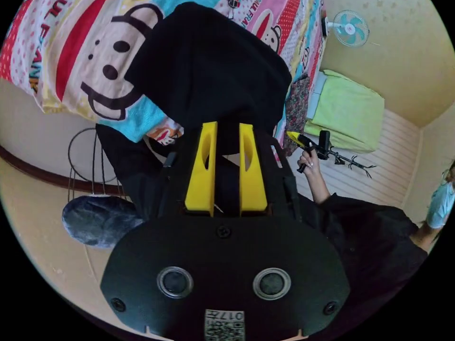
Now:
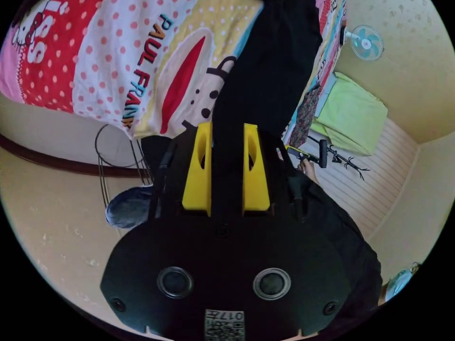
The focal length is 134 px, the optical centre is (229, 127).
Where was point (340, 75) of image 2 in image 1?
[329, 72]
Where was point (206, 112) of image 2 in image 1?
[109, 70]
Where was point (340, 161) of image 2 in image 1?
[343, 162]
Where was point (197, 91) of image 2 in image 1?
[97, 42]
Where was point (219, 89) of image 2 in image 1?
[130, 41]
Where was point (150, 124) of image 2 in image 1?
[48, 86]
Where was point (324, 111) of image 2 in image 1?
[318, 112]
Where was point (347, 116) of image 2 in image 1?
[344, 113]
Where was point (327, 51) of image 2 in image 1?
[309, 37]
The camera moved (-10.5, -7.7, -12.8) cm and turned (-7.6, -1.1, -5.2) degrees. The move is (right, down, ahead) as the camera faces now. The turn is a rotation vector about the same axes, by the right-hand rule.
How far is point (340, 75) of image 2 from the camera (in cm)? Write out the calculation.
In image 1: (329, 72)
Lens distortion: too large to triangulate
Depth by eye ≈ 159.7 cm
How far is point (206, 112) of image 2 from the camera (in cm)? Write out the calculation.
In image 1: (109, 70)
Lens distortion: too large to triangulate
Depth by eye ≈ 24.2 cm
